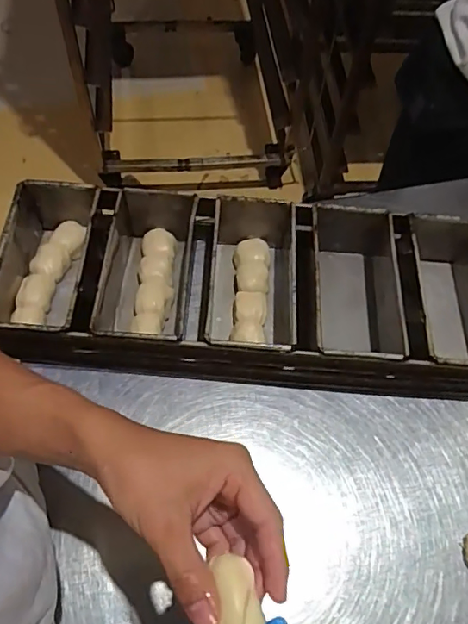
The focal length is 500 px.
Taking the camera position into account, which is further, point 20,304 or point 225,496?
point 20,304

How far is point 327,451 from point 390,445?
76mm

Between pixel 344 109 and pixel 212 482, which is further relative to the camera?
pixel 344 109

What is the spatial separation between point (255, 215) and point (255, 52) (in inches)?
77.85

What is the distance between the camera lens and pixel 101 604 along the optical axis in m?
0.48

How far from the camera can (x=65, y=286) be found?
663 mm

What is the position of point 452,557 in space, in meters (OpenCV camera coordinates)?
(0.235, 0.265, 0.526)

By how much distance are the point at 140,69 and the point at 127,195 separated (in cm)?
225.9

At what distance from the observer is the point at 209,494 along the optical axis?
0.28m

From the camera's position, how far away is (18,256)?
2.160ft

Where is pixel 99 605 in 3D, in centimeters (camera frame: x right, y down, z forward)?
(-13.4, 29.2, 47.9)

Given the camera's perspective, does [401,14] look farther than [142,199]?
Yes

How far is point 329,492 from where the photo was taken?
557 millimetres

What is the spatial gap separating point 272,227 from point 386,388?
25.9 centimetres

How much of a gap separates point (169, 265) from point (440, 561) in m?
0.47

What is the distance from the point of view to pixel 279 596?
0.27m

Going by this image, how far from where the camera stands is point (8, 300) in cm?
62.1

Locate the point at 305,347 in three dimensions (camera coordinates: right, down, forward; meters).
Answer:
(0.078, 0.040, 0.540)

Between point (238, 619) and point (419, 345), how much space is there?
382 mm

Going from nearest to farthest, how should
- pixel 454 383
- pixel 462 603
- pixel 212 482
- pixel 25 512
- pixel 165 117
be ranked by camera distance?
1. pixel 212 482
2. pixel 25 512
3. pixel 462 603
4. pixel 454 383
5. pixel 165 117

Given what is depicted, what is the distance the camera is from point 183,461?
287 mm

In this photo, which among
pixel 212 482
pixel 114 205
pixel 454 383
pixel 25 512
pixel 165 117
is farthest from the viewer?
pixel 165 117

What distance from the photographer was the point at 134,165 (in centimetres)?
187.7
